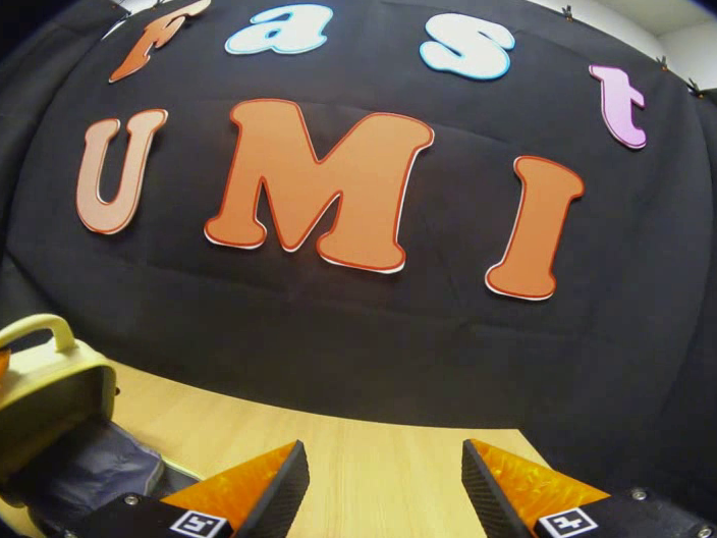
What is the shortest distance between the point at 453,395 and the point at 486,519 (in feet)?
1.959

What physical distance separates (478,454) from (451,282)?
476 millimetres

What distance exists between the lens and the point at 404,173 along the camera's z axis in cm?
53.4

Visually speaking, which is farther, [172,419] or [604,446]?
[604,446]

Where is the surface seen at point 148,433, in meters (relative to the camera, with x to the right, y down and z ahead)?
(-0.407, 0.331, 0.449)

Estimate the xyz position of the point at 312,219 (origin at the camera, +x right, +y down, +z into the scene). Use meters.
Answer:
(-0.079, -0.096, 0.551)

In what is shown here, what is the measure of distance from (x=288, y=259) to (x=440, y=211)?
27.8cm

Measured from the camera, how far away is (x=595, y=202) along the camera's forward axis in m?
0.541

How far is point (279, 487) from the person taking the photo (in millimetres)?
94

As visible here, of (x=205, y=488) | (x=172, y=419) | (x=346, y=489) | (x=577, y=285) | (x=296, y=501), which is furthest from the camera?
(x=577, y=285)

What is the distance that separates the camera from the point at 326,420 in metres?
0.635

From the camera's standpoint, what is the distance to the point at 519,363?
1.979 feet

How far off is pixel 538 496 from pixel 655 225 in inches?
32.54

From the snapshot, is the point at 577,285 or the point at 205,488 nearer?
the point at 205,488

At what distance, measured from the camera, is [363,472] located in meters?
0.478

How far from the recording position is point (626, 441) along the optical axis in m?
0.605

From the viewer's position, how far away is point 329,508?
372 millimetres

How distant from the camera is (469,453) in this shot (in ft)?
0.392

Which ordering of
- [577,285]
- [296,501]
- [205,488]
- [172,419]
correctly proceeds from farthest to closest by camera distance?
1. [577,285]
2. [172,419]
3. [296,501]
4. [205,488]

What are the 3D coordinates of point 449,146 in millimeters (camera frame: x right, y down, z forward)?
(155, -249, 530)

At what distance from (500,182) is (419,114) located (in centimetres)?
20.2

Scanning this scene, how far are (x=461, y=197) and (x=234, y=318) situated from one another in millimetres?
488

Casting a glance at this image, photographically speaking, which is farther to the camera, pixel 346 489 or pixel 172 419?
pixel 172 419
